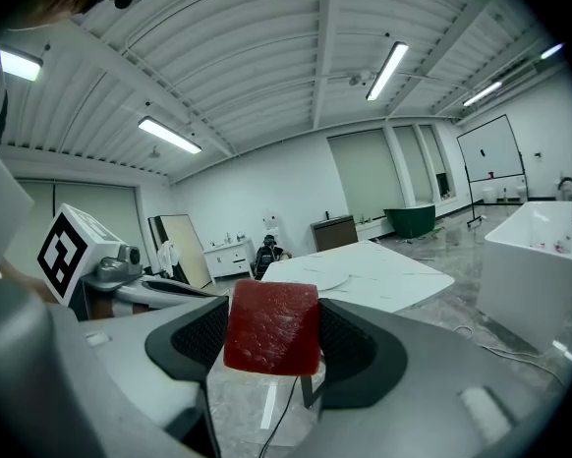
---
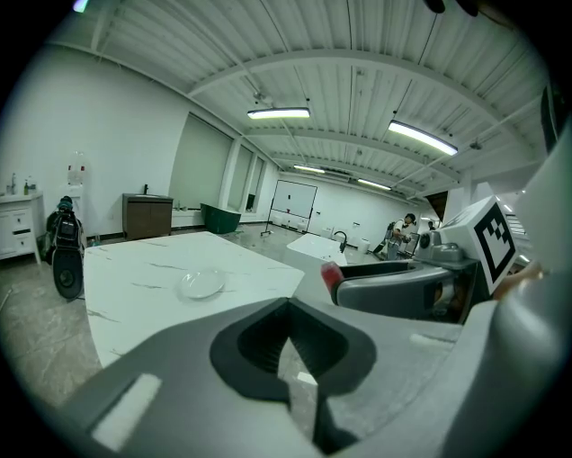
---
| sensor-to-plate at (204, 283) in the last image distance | 1.2ft |
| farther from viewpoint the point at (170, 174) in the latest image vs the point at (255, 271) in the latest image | The point at (170, 174) in the latest image |
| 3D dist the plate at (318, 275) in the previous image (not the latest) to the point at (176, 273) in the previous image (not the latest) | 10.6ft |
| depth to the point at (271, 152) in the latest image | 15.0ft |
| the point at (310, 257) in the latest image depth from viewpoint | 5.0ft |
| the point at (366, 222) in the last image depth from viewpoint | 15.5ft |
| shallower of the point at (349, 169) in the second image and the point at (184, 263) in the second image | The point at (184, 263) in the second image |
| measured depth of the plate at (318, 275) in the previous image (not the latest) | 2.2ft |
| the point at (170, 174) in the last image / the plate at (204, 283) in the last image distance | 9.7ft |
